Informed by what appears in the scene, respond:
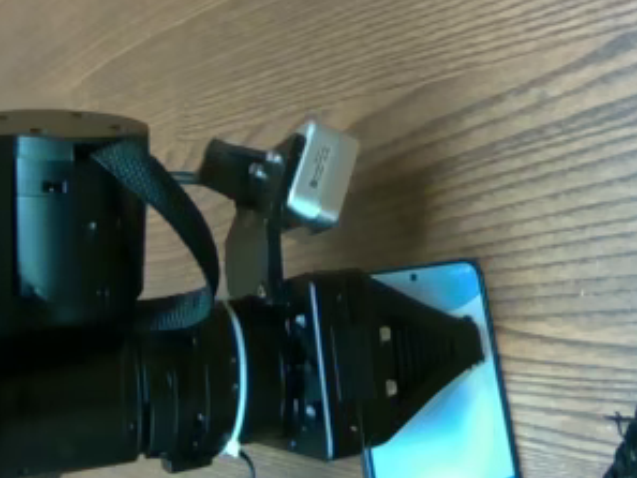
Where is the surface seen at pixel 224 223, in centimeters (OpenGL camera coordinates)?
(-6.4, 1.1, -46.7)

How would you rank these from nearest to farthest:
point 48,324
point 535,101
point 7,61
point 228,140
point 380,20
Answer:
point 48,324, point 535,101, point 380,20, point 228,140, point 7,61

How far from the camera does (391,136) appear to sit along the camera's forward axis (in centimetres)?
37.1

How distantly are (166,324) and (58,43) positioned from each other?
47.0 centimetres

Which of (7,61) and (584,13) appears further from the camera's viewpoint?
(7,61)

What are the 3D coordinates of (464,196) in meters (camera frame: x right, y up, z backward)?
(0.071, 0.021, -0.344)

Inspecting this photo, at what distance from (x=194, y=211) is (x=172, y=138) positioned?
286 mm

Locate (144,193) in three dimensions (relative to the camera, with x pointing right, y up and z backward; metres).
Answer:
(-0.055, 0.014, -0.219)

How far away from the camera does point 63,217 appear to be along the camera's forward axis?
20.4 centimetres

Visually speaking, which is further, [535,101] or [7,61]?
[7,61]

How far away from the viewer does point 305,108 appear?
1.358 feet

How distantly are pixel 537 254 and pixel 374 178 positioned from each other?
100 mm

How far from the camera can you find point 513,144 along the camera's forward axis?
325 millimetres

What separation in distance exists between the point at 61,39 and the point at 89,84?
0.242ft

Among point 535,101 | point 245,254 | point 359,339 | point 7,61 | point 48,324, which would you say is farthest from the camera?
point 7,61

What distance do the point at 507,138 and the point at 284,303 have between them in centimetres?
13.6

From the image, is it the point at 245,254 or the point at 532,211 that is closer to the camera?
the point at 245,254

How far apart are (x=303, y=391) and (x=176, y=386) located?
47 millimetres

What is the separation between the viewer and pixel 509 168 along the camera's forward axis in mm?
327

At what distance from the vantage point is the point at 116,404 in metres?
0.234

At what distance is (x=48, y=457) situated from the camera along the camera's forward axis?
0.743 feet

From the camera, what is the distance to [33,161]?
19.8 cm

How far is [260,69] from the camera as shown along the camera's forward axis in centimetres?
43.9
